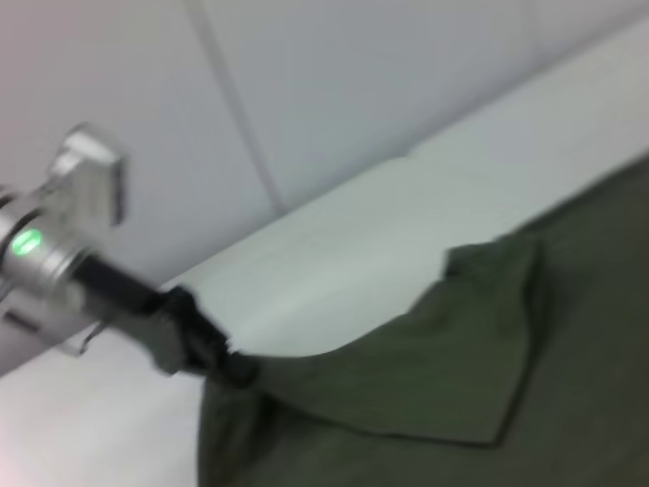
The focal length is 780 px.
Euclidean distance the pale wall near (365, 61) to the cloth near (531, 445): 592 millimetres.
the cloth near (531, 445) z-depth: 438 millimetres.
shallower of the pale wall near (365, 61) and the spot at pixel (307, 291): The spot at pixel (307, 291).
lens-to-spot at pixel (31, 267) distance: 525 millimetres.
